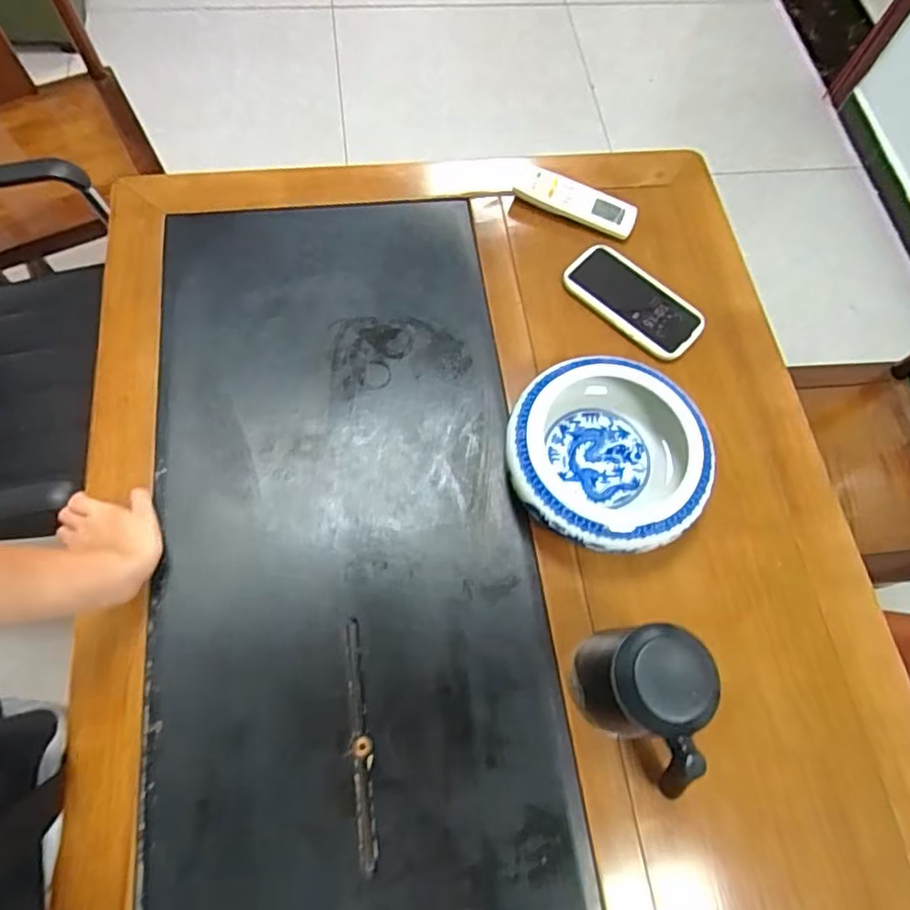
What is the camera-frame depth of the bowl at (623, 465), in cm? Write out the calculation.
Edges: (506, 454), (715, 454)
Real size parallel to the image plane ≈ 20.9 cm
Apparent size = 715 − 506 = 209 px
Focal length ≈ 590 px
Depth = focal length × real size ÷ apparent size = 590 × 20.9 ÷ 209 = 59.0 cm
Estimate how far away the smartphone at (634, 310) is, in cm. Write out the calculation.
Edges: (573, 261), (691, 345)
Real size parallel to the image plane ≈ 16.8 cm
Apparent size = √((691 − 573)² + (345 − 261)²) = 145 px
Depth = focal length × real size ÷ apparent size = 590 × 16.8 ÷ 145 = 68.4 cm
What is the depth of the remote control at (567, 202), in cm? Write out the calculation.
Edges: (516, 178), (634, 226)
Real size parallel to the image plane ≈ 15.7 cm
Apparent size = √((634 − 516)² + (226 − 178)²) = 127 px
Depth = focal length × real size ÷ apparent size = 590 × 15.7 ÷ 127 = 72.9 cm
